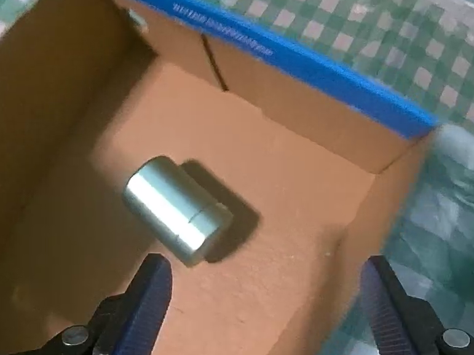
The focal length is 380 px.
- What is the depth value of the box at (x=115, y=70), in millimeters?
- 284 millimeters
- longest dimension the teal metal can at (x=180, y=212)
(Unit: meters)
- 0.065 meters
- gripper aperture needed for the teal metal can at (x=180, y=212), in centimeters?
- 4.0 centimeters
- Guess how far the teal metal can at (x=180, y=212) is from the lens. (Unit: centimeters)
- 21.5 centimeters
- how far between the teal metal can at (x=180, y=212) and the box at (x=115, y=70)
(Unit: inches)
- 5.7 inches
